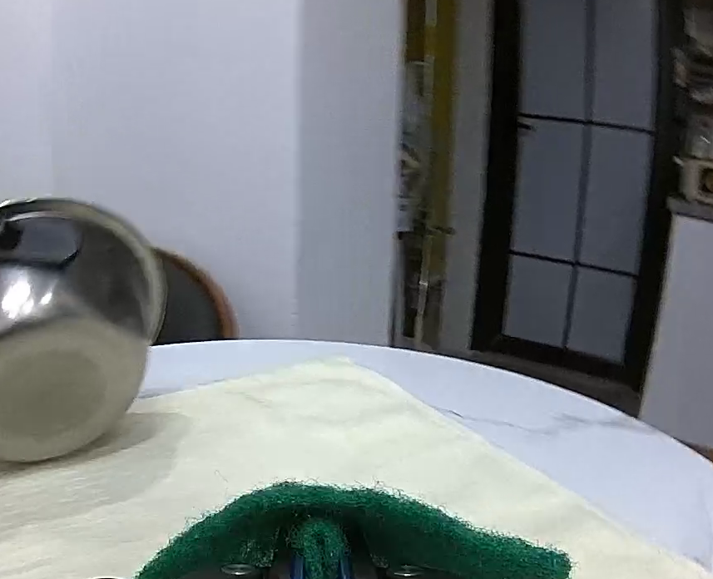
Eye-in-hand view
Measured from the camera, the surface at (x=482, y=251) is 2035 millimeters away.
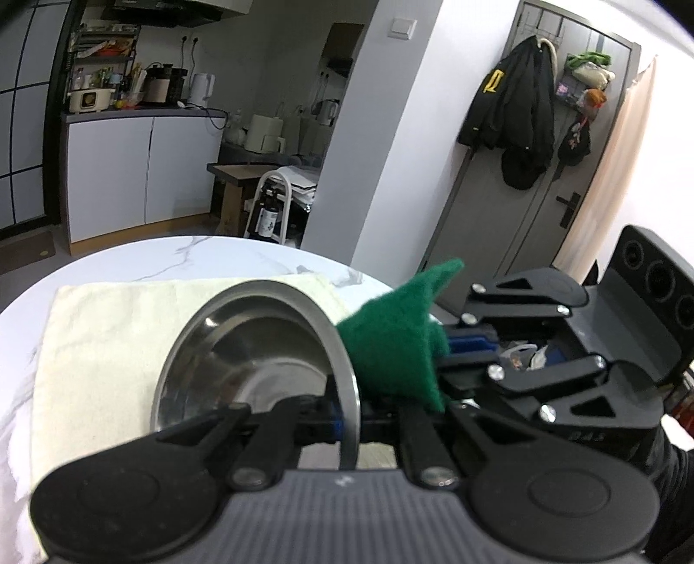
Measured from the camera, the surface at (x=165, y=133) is 1199 millimeters away.
